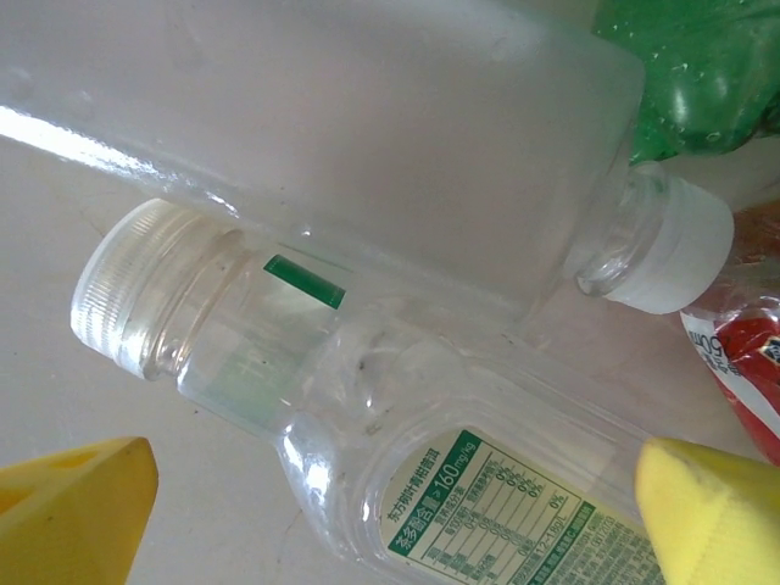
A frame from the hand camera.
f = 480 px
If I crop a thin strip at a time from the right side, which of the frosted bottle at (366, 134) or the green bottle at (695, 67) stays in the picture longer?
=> the frosted bottle
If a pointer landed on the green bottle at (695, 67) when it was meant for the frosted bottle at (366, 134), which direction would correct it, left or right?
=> left
